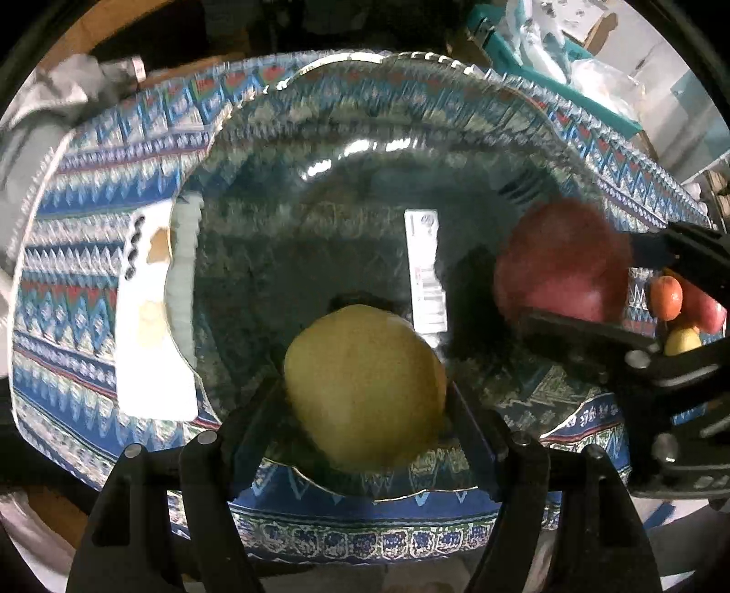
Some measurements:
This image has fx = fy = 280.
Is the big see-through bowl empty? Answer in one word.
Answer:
No
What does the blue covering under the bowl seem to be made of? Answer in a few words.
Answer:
Woven or printed fabric
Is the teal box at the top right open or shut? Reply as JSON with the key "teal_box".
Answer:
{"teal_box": "open"}
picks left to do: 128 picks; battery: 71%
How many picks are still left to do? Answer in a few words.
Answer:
128 picks
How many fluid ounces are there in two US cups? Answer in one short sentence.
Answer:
Two US cups hold 16 US fluid ounces.
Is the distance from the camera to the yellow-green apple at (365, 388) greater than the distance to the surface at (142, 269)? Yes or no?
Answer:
No.
